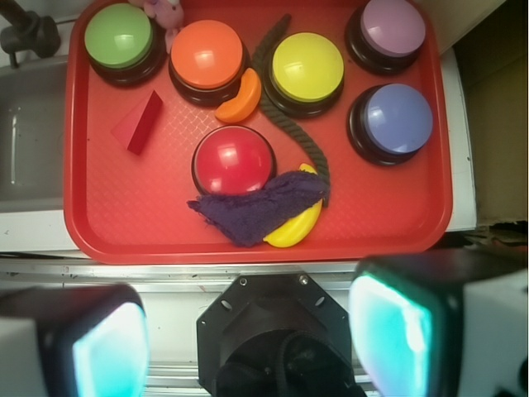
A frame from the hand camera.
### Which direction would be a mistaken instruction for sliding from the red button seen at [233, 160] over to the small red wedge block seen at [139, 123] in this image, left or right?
right

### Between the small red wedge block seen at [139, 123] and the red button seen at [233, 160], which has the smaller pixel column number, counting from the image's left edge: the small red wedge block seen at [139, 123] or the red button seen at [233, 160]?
the small red wedge block

